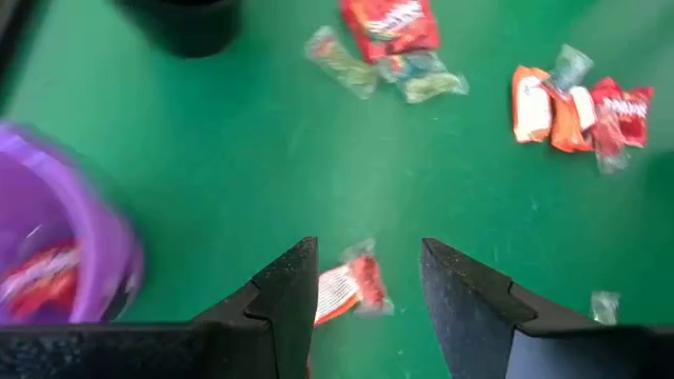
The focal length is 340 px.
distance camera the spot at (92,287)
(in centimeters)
17 centimeters
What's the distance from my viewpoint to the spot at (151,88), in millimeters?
327 millimeters
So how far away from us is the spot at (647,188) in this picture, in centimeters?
39 centimeters
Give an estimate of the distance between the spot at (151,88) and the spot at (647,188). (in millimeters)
546 millimeters
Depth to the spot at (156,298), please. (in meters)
0.30 meters
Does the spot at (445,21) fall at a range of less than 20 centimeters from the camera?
No
